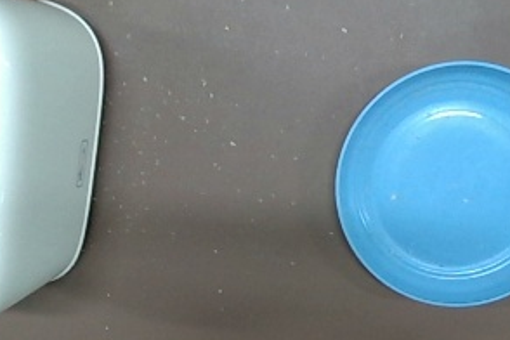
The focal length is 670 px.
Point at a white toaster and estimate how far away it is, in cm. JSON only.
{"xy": [32, 111], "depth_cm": 42.5}
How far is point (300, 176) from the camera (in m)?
0.56
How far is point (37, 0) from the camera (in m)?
0.50
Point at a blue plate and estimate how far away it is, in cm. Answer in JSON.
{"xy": [460, 183], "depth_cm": 55.3}
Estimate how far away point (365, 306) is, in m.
0.59
